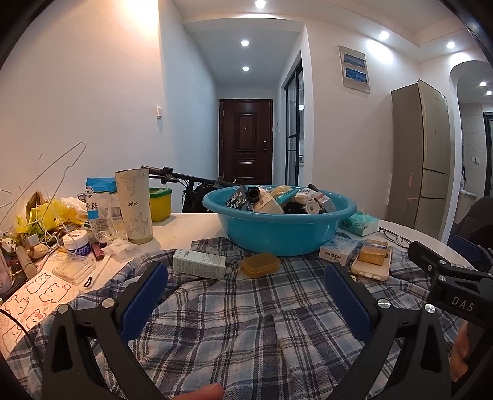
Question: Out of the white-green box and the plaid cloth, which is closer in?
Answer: plaid cloth

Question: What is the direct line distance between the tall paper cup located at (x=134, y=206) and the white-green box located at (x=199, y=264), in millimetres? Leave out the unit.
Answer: 211

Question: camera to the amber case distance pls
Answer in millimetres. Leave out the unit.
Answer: 294

